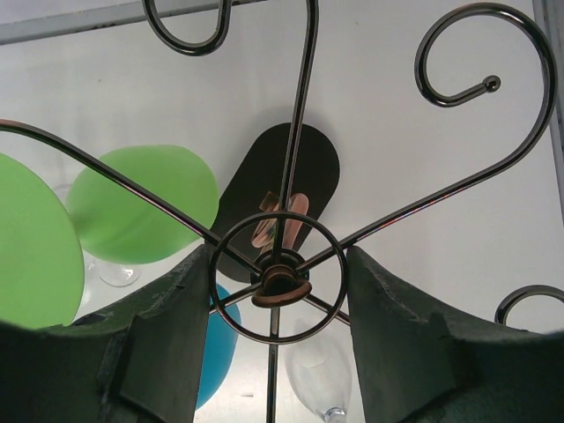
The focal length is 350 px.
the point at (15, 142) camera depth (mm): 469
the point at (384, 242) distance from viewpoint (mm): 462
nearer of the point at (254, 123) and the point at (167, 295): point at (167, 295)
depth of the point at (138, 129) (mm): 466
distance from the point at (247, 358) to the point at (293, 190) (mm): 236
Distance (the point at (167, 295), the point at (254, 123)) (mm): 399
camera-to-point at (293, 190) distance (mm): 449
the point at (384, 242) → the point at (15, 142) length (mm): 524
